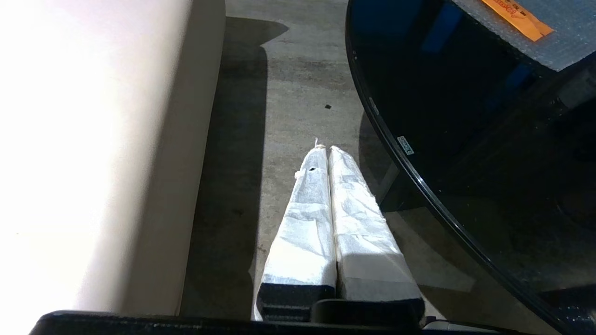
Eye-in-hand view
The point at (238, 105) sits 90 cm from the camera.
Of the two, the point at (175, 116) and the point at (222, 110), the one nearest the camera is the point at (175, 116).
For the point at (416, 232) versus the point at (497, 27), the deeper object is the point at (416, 232).
